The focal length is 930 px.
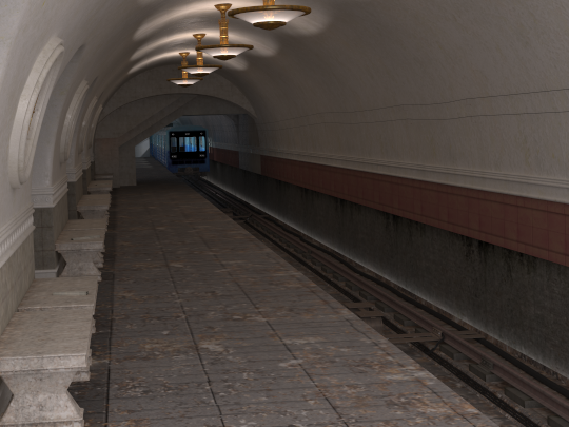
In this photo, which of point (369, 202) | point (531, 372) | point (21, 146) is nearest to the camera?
point (21, 146)

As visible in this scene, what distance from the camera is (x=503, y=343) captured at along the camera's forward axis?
40.2ft

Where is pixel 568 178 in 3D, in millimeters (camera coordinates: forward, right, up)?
(10156, 2989, 377)

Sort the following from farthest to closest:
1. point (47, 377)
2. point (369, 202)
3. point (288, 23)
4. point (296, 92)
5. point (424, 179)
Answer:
1. point (296, 92)
2. point (369, 202)
3. point (288, 23)
4. point (424, 179)
5. point (47, 377)

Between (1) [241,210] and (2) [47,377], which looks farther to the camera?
(1) [241,210]

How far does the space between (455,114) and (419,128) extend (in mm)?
1691

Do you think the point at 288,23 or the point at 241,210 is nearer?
the point at 288,23

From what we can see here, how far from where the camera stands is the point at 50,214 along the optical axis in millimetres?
11531

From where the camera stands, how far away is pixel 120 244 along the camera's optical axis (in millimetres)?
15625

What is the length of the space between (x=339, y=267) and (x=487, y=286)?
5.42m

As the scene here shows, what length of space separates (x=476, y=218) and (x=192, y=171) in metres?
35.6

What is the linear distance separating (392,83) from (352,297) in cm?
378

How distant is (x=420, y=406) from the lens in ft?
21.0

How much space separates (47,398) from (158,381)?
51.0 inches

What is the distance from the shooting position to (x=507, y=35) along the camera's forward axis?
1026 cm

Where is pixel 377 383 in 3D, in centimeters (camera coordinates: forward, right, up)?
(696, 67, -123)

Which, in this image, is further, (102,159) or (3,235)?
(102,159)

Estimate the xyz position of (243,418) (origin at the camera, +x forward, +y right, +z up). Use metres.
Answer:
(6.17, -0.27, -1.33)

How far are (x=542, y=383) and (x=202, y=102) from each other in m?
23.4

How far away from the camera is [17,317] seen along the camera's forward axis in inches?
275

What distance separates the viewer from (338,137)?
20120mm

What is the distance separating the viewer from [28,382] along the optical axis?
5865mm

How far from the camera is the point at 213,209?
21.9m
